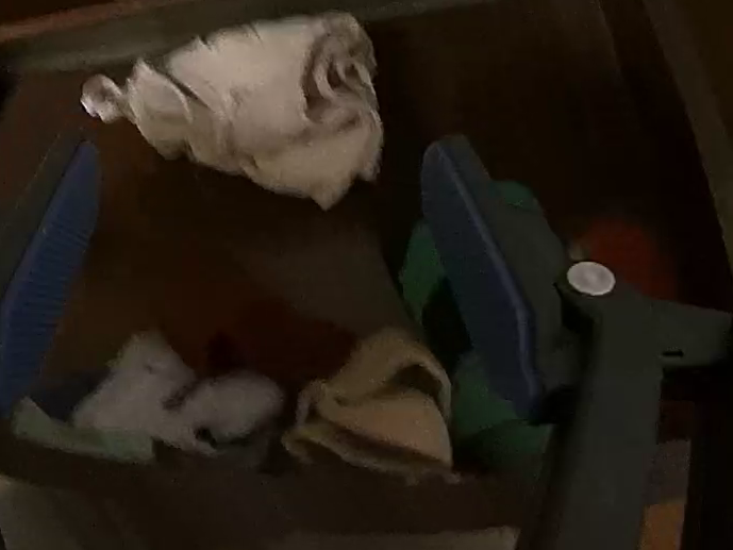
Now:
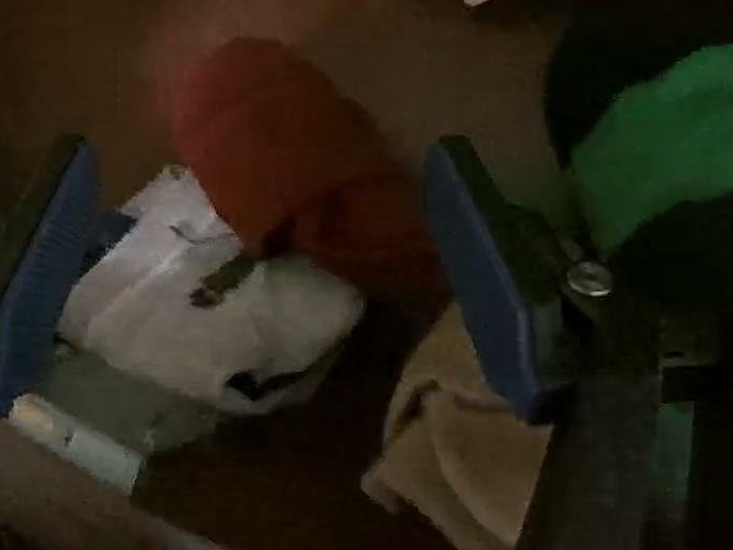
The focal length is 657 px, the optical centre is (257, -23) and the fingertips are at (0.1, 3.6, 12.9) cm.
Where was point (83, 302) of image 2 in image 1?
[85, 413]
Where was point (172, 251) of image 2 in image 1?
[146, 379]
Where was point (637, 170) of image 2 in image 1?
[428, 275]
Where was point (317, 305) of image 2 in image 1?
[252, 392]
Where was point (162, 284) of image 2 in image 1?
[140, 397]
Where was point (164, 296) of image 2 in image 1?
[142, 403]
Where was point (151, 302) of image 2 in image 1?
[133, 407]
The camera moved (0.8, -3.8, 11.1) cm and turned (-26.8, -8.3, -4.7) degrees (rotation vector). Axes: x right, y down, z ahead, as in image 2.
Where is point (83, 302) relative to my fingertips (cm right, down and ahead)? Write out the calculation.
In image 1: (85, 413)
Lens distortion: too large to triangulate
Depth by eye ≈ 16.6 cm
Right of the camera ≈ -5.0 cm
Down from the camera ≈ 9.3 cm
Offset = (right, down, depth) - fingertips = (-5.0, 9.3, 16.6) - (0.1, 3.6, 12.9) = (-5.1, 5.7, 3.7) cm
If I closed now, would that point be between the fingertips? no
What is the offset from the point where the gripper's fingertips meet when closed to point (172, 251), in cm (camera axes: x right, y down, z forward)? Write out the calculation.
In image 1: (146, 379)
Lens distortion: too large to triangulate
Depth by eye ≈ 17.7 cm
Right of the camera ≈ -2.4 cm
Down from the camera ≈ 7.9 cm
Offset = (right, down, depth) - fingertips = (-2.4, 7.9, 17.7) - (0.1, 3.6, 12.9) = (-2.5, 4.3, 4.8) cm
If I closed now, would that point be between the fingertips? no
